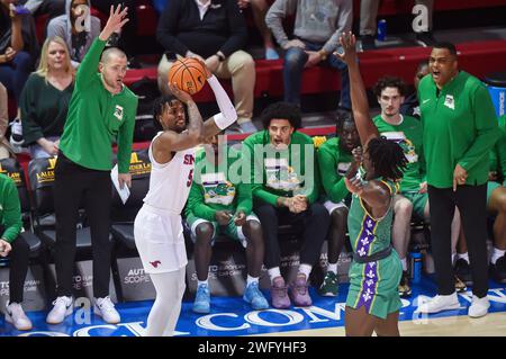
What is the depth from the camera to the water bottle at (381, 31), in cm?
2010.9
